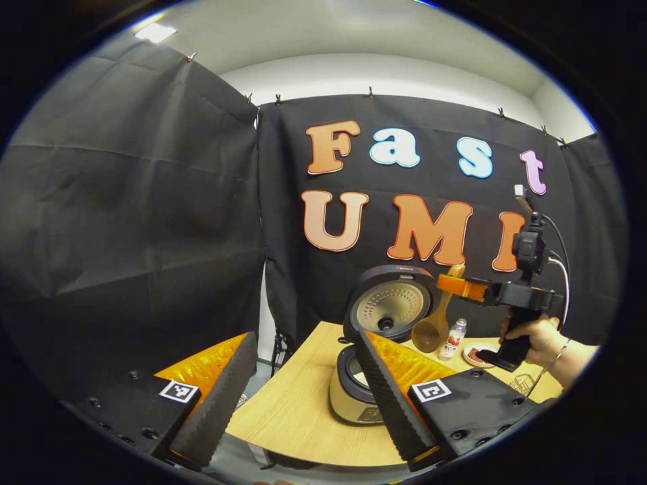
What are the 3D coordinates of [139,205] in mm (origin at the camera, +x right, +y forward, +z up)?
(-500, 424, 119)

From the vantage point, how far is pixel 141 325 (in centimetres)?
39.6

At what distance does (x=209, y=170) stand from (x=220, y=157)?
4.12 inches

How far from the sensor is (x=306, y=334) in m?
1.192

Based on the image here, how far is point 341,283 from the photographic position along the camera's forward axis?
1011 mm

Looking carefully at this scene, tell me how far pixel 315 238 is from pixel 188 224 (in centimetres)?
59.1

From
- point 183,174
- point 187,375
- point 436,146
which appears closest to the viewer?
point 187,375

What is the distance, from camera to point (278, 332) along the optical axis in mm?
1182

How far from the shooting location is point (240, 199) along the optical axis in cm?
92.8

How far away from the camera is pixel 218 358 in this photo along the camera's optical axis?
0.099 meters

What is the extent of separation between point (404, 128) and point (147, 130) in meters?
1.053

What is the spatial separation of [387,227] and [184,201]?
807 mm

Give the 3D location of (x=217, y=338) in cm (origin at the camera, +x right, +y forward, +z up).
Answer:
(-43.5, 73.7, -45.9)

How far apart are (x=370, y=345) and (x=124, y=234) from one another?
0.606 meters

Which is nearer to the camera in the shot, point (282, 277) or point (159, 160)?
point (159, 160)

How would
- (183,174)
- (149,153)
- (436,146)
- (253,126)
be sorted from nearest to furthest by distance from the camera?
(149,153) < (183,174) < (436,146) < (253,126)

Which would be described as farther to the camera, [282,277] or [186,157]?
[282,277]

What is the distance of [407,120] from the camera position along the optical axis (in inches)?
33.23

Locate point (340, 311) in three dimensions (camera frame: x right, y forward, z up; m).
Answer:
(0.087, 1.023, -0.391)

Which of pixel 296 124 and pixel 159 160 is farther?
pixel 296 124

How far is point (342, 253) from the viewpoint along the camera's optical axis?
3.266ft

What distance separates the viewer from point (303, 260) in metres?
1.103

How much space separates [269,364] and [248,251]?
1.052m
